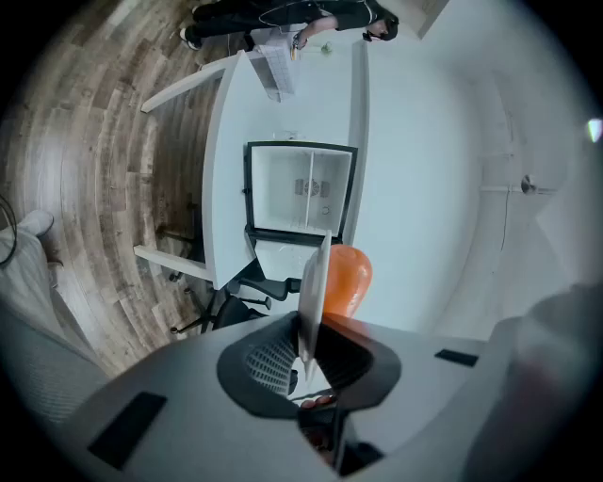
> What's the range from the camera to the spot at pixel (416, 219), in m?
I'd say 1.217 m.
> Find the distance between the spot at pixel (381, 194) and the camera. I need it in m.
I'd say 1.203 m.
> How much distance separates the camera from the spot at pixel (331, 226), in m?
0.739 m from the camera.
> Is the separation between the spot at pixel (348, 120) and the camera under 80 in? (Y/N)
Y
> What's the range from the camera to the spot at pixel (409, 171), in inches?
That's 44.0 in.
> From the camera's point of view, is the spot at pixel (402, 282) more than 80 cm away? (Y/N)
Y
